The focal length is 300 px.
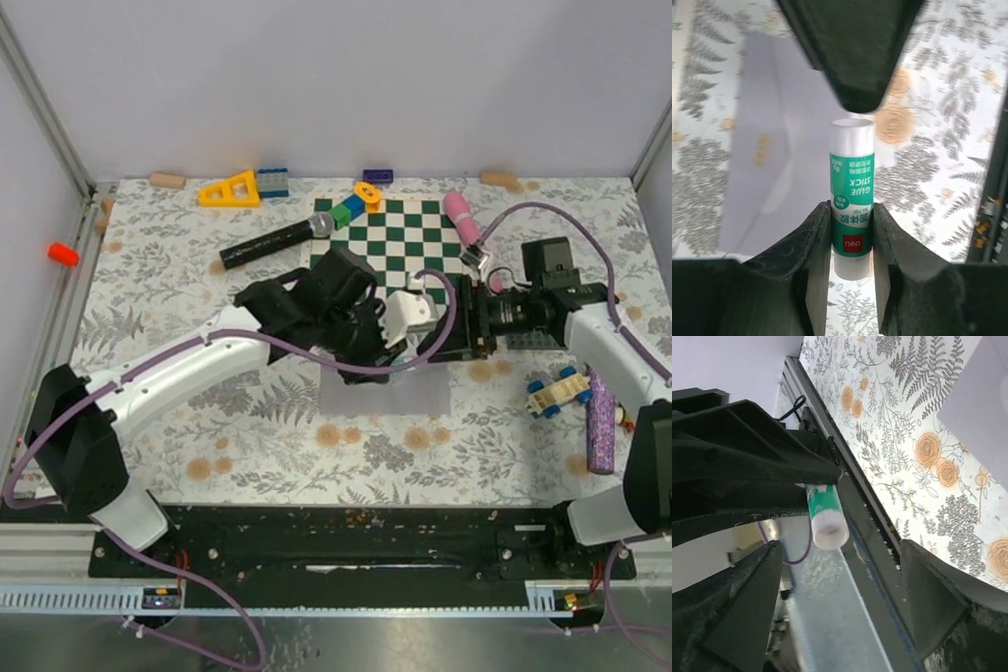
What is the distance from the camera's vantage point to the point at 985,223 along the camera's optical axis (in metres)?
0.327

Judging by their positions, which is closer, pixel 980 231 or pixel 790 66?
pixel 790 66

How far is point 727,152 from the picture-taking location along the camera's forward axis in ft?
1.003

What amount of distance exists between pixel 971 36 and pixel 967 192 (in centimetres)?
16.0

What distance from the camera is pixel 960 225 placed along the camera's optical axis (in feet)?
1.029

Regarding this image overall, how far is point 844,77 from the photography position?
0.084 m

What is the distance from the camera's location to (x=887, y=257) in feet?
0.277

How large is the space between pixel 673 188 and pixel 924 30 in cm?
29.7

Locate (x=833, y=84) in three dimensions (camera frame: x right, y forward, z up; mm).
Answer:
(-2, 85, 24)

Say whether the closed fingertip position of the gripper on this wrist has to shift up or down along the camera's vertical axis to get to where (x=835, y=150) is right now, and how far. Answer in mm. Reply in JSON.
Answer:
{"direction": "up", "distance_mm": 27}

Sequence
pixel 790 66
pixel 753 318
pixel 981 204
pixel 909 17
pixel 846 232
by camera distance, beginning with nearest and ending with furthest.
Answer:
pixel 753 318, pixel 909 17, pixel 846 232, pixel 790 66, pixel 981 204

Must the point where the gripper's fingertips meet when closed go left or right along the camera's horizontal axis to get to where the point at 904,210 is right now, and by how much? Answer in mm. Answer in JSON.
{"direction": "right", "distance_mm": 62}

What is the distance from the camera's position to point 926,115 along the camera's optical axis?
304 millimetres

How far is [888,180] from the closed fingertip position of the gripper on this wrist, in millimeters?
167

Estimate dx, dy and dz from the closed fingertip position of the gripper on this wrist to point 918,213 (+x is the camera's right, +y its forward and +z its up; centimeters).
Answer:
(7.7, 16.4, -2.7)

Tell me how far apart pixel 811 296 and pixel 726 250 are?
0.265 m

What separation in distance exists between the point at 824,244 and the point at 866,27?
0.228 ft

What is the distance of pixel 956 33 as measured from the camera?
0.296 meters

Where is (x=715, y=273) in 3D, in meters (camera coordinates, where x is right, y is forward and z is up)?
(-0.014, 0.036, -0.012)

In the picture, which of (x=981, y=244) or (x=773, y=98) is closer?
(x=773, y=98)

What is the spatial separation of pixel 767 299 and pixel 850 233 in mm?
84

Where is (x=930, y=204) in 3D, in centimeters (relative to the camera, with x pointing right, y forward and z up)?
(9.6, 31.2, -3.9)

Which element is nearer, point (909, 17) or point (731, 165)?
point (909, 17)

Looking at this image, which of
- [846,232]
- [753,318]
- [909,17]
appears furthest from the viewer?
[846,232]

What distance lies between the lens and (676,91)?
30.0 centimetres

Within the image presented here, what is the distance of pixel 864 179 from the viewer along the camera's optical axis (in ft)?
0.403

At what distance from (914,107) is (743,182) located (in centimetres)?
18.9
